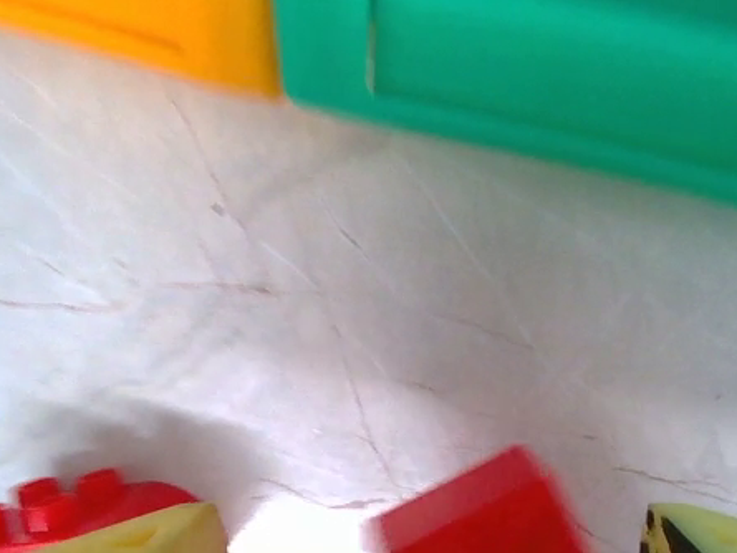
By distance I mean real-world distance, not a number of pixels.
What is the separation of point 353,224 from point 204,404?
5.5 cm

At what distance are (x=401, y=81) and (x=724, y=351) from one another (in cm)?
9.0

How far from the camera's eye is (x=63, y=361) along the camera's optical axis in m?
0.161

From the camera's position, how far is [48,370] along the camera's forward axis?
0.532ft

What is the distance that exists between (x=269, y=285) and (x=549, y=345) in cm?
6.4

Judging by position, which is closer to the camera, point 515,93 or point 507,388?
point 515,93

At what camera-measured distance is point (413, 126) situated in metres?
0.107

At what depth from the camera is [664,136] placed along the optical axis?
9.8 centimetres

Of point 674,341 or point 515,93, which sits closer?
point 515,93

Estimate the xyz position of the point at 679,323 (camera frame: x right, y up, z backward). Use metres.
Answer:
(0.067, -0.010, -0.134)

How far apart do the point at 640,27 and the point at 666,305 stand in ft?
0.215

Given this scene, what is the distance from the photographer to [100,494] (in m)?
0.148

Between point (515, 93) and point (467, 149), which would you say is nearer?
point (515, 93)

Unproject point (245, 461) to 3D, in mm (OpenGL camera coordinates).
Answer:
(-29, -43, -154)

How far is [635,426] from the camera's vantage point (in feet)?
0.449

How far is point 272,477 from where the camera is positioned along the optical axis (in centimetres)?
15.3

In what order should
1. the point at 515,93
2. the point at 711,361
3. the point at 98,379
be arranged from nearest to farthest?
the point at 515,93
the point at 711,361
the point at 98,379

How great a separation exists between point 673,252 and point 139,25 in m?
0.111

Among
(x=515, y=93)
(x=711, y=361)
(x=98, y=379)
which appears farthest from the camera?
(x=98, y=379)

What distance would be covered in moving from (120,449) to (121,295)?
0.037 m

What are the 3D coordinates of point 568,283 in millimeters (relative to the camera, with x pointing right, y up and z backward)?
(43, -2, -138)

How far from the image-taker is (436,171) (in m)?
0.142

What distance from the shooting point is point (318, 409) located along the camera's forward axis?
15.0 cm
